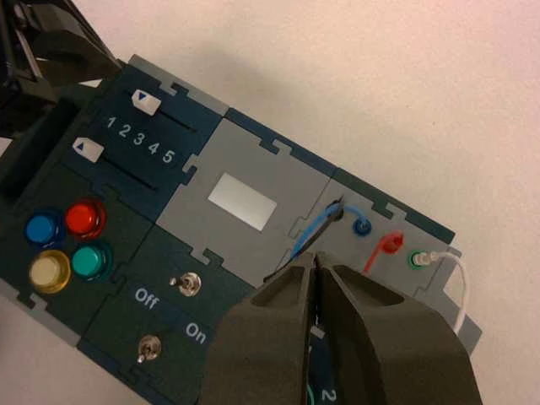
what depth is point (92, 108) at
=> 302mm
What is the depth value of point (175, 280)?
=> 259mm
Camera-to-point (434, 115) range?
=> 351mm
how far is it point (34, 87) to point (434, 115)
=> 330mm
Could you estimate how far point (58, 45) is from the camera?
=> 215mm
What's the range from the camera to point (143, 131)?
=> 293mm
